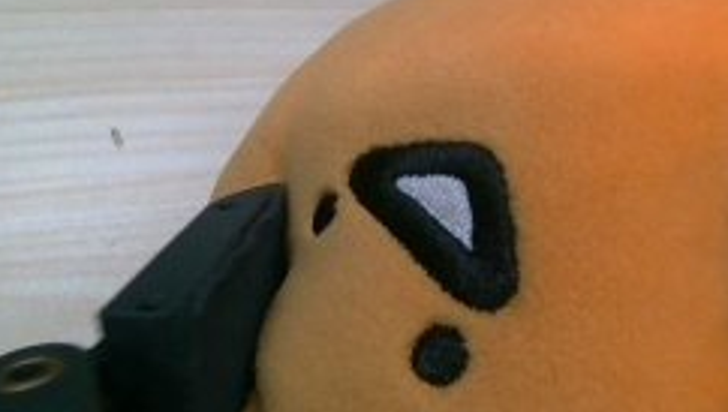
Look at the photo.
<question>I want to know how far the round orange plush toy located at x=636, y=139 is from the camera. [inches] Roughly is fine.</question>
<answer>3 in</answer>
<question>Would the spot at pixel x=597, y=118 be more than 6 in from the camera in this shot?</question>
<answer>no</answer>
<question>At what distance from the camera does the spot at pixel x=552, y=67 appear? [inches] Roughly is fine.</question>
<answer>3 in</answer>
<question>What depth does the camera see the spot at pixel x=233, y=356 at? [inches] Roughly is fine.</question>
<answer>3 in</answer>
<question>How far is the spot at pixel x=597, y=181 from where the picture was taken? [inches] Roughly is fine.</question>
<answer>3 in</answer>
